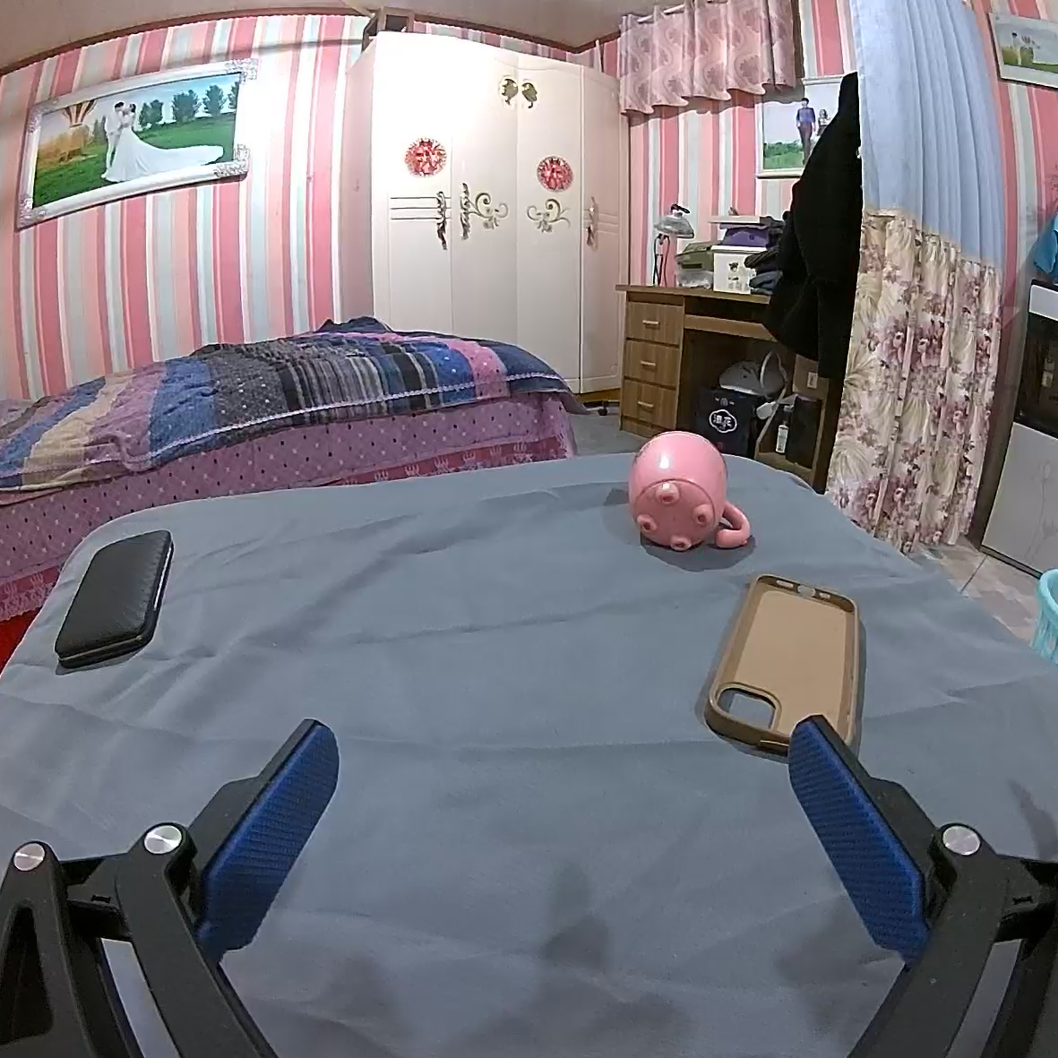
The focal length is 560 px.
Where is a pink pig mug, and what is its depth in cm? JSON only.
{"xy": [676, 475], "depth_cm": 39.0}
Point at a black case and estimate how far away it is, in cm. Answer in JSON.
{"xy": [114, 608], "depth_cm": 29.2}
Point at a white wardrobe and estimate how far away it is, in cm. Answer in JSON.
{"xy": [482, 163], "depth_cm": 223.9}
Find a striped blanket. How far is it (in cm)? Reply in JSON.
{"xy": [228, 394], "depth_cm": 100.6}
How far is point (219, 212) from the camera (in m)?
2.047
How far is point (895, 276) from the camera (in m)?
0.927
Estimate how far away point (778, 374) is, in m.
2.116
